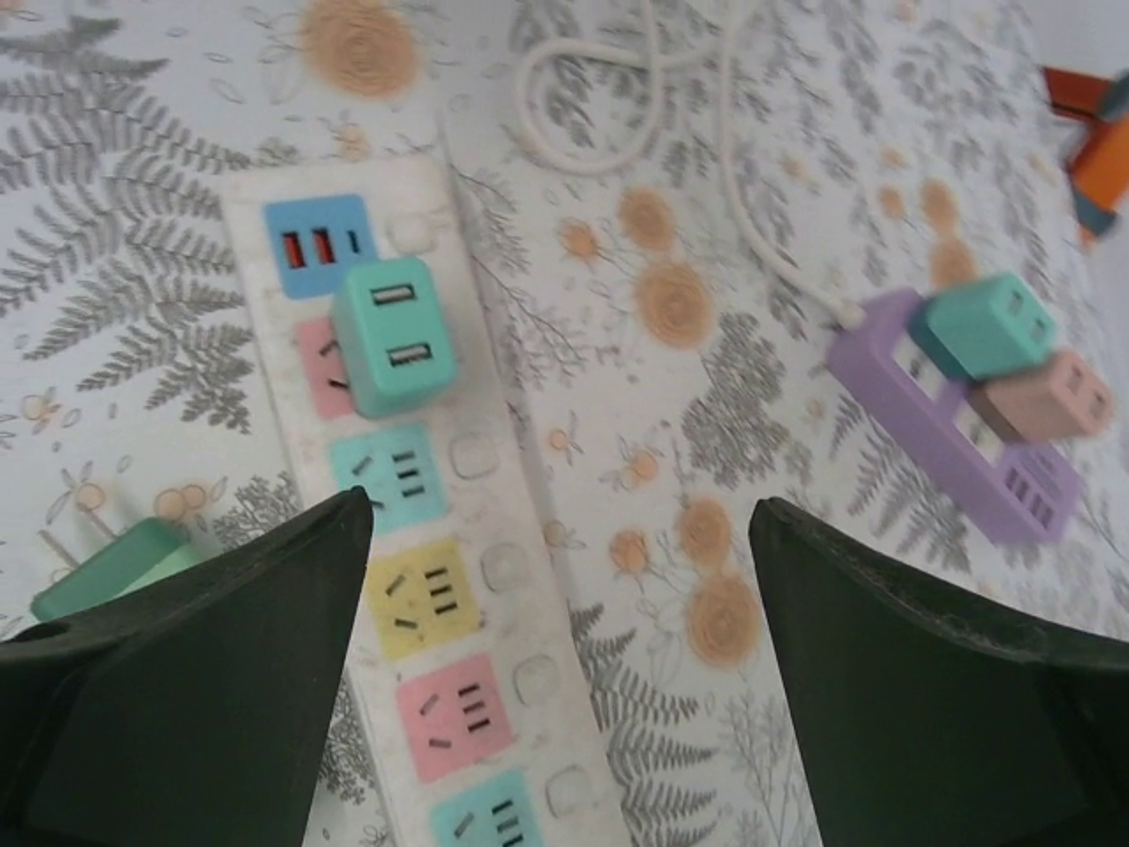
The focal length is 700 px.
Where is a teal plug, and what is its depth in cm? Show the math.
Location: (981, 330)
Edges: (966, 284), (998, 374)
Span in the image = sqrt((998 - 966)^2 + (374 - 284)^2) = 96 px
Physical span: about 4.5 cm
Depth = focal length * physical span / span in the image = 700 * 4.5 / 96 = 32.8 cm
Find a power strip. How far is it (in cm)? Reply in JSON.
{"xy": [468, 683], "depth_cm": 23.9}
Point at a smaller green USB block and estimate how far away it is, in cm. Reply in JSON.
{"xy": [397, 353], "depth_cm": 20.0}
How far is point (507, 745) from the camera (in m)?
0.24
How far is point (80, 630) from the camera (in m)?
0.07
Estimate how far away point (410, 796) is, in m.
0.23
